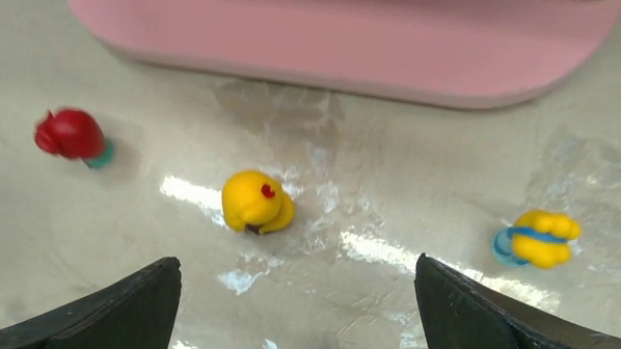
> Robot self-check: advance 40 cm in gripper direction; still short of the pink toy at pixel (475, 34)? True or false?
False.
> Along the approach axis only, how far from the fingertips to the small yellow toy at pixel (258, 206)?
Approx. 6.6 cm.
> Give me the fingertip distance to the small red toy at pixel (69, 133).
Approx. 19.5 cm.
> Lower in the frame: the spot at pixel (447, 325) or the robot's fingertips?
The spot at pixel (447, 325).
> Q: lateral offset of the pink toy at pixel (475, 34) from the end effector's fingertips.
Right by 11.0 cm.
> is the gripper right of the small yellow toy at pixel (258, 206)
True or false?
True.
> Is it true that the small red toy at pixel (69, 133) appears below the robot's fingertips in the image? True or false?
False.
